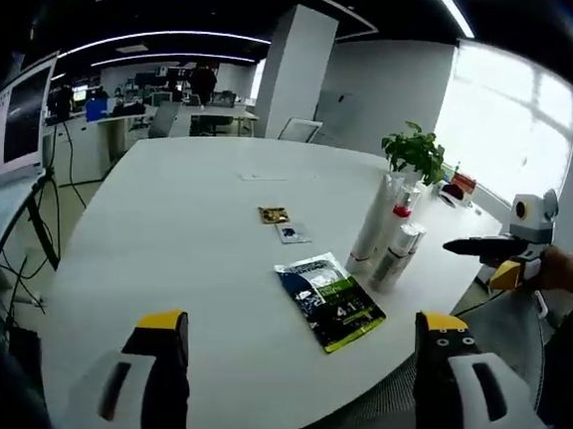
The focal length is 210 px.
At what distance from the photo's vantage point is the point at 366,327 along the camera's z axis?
0.25m

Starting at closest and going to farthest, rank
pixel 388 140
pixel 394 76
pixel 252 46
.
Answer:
pixel 388 140
pixel 394 76
pixel 252 46

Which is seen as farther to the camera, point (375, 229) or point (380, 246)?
point (380, 246)

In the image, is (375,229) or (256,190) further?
(256,190)

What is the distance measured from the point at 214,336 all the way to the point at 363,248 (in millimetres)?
258

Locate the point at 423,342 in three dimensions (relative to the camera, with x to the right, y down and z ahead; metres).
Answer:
(0.064, 0.061, 0.070)

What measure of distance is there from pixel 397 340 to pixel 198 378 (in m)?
0.27

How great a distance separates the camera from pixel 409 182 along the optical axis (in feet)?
3.29

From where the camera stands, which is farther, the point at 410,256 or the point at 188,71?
the point at 188,71

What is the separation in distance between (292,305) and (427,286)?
289 mm

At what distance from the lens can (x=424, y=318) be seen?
0.09 metres

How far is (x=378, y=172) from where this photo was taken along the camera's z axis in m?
1.07

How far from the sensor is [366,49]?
2.54 m

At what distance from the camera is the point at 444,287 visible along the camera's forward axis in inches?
13.54

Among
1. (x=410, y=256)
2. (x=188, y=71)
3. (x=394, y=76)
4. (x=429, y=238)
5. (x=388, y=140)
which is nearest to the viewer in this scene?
(x=410, y=256)

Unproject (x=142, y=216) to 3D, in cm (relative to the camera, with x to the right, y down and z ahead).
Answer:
(-30.4, 0.3, 36.9)

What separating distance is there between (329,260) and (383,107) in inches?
118.63

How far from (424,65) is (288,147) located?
2562 mm

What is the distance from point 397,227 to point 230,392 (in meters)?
0.34

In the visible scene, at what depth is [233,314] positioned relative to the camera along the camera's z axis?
24.4 centimetres

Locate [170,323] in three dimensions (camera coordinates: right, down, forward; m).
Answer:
(-0.060, 0.054, 0.085)

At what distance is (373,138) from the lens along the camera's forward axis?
2.77 meters

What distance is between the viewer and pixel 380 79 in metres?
2.47
